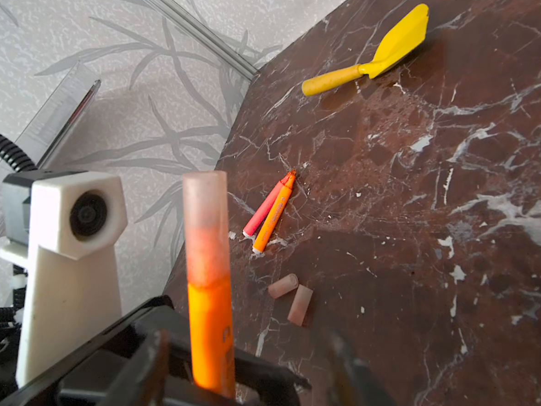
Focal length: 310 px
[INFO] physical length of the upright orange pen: 0.071 meters.
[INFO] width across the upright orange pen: 0.015 meters.
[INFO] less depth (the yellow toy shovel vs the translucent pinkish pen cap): The translucent pinkish pen cap.
